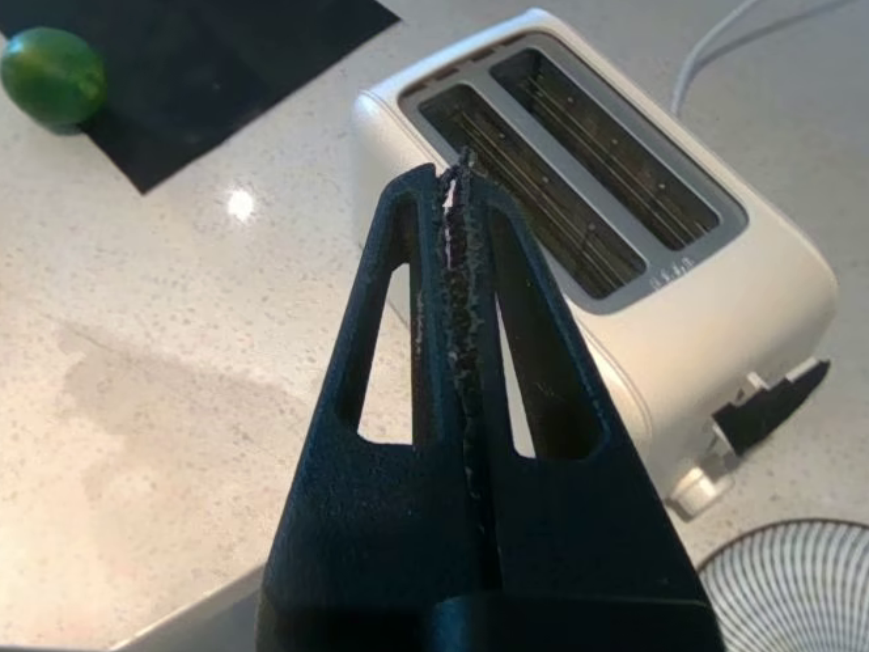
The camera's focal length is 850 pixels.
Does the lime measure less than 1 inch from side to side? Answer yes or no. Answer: no
